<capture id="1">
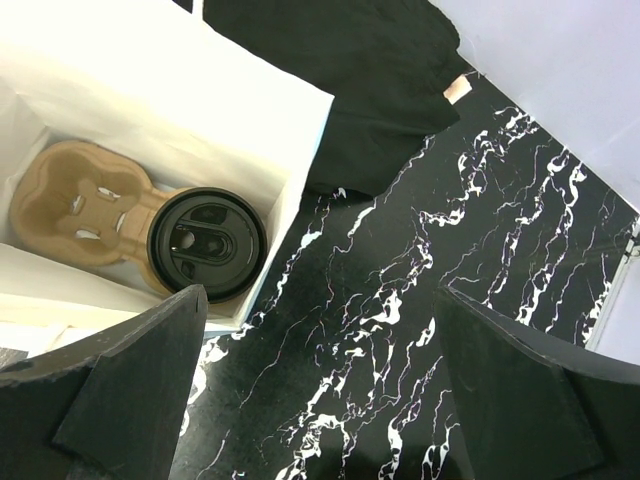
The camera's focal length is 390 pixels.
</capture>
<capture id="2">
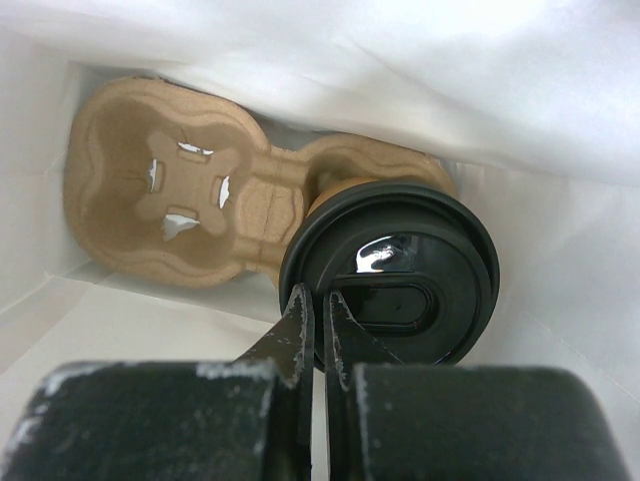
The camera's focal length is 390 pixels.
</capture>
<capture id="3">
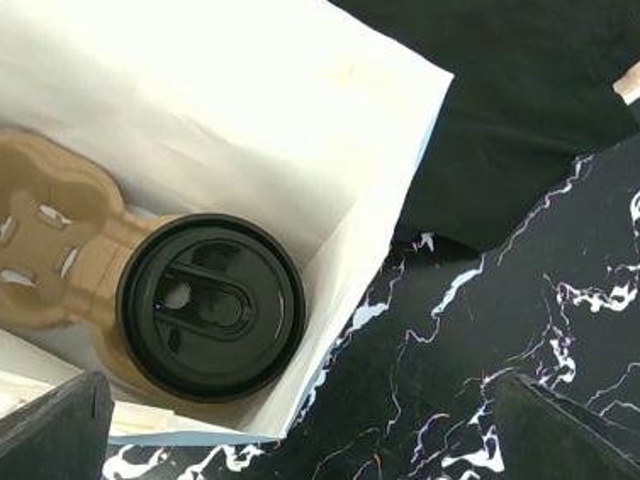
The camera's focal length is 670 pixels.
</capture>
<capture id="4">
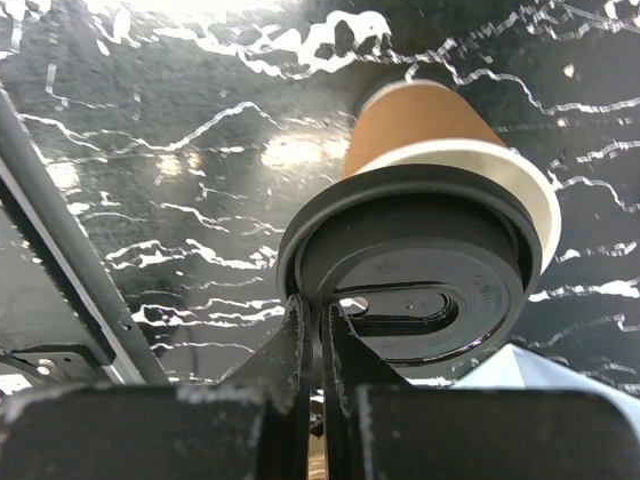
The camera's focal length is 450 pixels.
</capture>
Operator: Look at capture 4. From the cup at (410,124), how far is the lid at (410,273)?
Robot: about 5.9 cm
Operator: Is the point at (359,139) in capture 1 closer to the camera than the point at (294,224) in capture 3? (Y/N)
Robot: N
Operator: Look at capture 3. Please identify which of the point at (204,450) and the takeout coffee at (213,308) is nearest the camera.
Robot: the takeout coffee at (213,308)
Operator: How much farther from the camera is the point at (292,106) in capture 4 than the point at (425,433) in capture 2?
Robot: 20.3 cm
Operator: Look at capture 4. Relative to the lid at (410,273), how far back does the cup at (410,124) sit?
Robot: about 2.9 cm
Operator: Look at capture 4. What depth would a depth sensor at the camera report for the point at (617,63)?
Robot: about 21.1 cm
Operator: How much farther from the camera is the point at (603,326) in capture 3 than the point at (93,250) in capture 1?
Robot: 12.2 cm
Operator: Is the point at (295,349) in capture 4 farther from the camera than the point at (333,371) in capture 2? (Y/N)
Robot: Y
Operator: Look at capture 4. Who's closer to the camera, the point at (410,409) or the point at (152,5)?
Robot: the point at (410,409)
